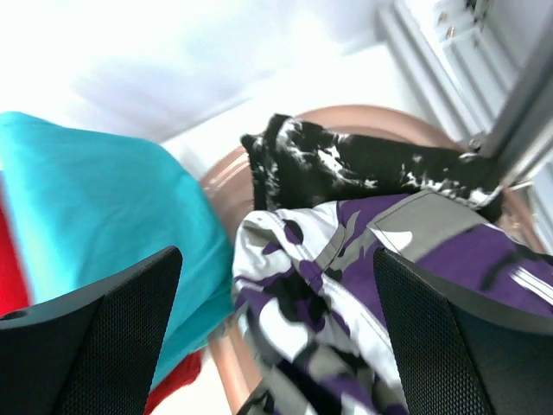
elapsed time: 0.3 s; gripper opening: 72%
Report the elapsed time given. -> 0.3 s
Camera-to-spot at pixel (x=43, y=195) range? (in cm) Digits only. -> 26.9
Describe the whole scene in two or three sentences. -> Two dark gripper fingers reach in from the bottom corners towards a pile of fabric items in a brownish-pink round container. The fabrics include a purple, white, black and grey patterned piece, a black and white piece, a turquoise piece and something red. The background is mostly white, with a metallic frame at the upper right.
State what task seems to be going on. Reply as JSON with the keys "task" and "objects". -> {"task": "handling clothes or cloths in a container", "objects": ["gripper", "fabric items", "round container"]}
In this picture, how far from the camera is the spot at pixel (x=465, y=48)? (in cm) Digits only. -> 48.4
